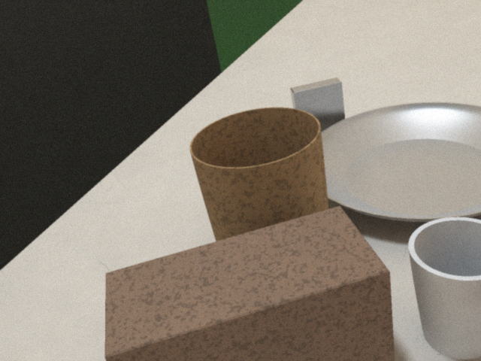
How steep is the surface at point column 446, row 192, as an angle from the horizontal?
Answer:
0 degrees
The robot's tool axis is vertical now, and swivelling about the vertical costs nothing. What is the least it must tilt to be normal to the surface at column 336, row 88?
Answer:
90 degrees
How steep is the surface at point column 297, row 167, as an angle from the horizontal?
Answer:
89 degrees
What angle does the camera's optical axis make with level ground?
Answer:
30 degrees
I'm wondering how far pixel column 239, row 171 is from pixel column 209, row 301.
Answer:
9 centimeters
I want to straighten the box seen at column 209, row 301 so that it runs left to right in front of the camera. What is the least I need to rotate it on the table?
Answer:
13 degrees
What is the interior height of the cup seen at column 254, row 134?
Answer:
9 centimeters
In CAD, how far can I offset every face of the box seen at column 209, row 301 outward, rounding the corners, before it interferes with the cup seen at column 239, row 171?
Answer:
3 centimeters
